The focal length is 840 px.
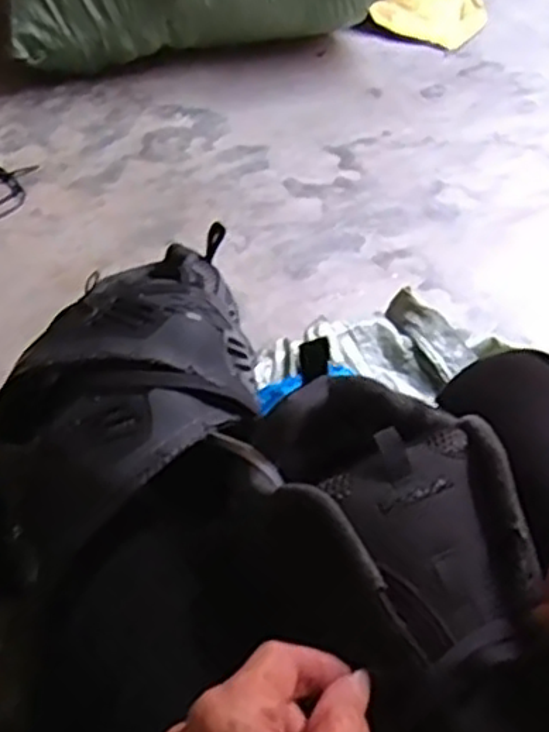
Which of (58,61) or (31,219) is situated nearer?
(31,219)

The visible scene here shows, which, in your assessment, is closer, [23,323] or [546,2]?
[23,323]

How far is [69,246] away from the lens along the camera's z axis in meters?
1.260

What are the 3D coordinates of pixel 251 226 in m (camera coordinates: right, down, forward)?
(-0.035, -0.216, 1.285)

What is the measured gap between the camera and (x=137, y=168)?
4.668 ft

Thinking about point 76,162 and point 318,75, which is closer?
point 76,162

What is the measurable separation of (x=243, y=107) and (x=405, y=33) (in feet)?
1.500

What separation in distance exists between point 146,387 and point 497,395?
0.602 ft

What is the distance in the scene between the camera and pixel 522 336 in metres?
1.124

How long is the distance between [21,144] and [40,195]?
162 millimetres

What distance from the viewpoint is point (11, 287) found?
1.202 metres

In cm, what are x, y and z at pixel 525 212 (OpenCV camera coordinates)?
(39.5, -24.3, 131.5)

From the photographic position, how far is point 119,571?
0.389 metres

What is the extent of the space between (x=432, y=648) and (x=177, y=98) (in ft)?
4.536

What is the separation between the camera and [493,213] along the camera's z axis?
1317 millimetres

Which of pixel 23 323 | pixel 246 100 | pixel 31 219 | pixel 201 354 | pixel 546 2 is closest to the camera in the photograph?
pixel 201 354

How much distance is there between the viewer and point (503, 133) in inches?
58.92

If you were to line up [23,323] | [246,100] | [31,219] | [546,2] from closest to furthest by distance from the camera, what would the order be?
1. [23,323]
2. [31,219]
3. [246,100]
4. [546,2]

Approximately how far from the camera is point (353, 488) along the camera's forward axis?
369 mm

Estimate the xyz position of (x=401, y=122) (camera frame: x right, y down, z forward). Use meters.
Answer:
(0.230, -0.442, 1.499)

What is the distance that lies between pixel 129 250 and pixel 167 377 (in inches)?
33.86

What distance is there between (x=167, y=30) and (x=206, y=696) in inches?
58.35

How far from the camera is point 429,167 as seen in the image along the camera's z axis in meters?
1.406
